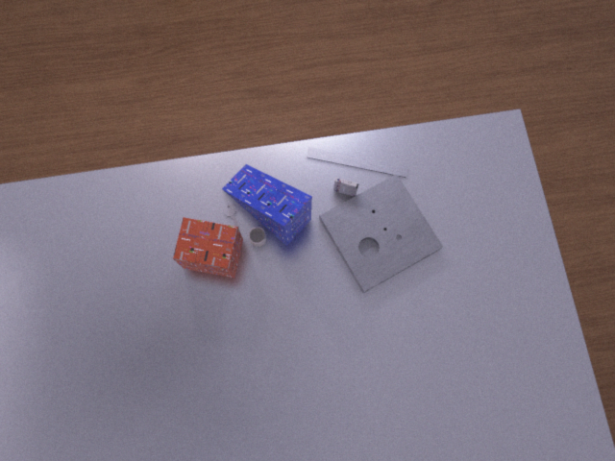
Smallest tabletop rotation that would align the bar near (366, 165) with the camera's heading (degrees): 79
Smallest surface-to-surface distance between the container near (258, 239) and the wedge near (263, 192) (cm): 0.9
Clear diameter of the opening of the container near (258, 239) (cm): 2.6
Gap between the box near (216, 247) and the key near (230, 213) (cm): 1.6
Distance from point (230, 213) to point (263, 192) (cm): 9.4
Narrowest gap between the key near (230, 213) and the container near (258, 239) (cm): 2.5
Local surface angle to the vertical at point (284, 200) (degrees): 50
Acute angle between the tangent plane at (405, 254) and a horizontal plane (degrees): 0
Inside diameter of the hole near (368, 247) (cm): 3.6
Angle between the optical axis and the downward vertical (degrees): 15
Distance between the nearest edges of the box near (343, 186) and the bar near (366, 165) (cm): 4.6
